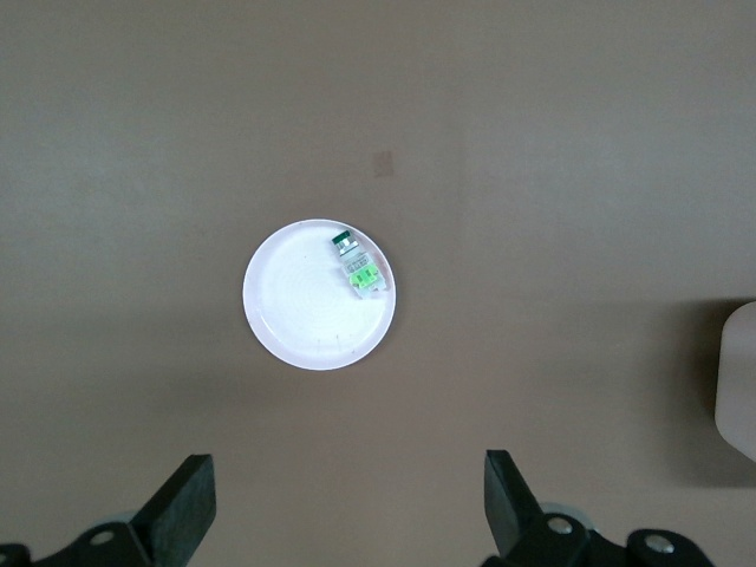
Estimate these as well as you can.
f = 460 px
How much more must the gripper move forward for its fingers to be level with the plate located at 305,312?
0.410 m
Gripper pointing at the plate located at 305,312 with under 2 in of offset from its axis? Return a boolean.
False
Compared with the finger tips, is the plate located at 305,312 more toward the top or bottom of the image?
Top
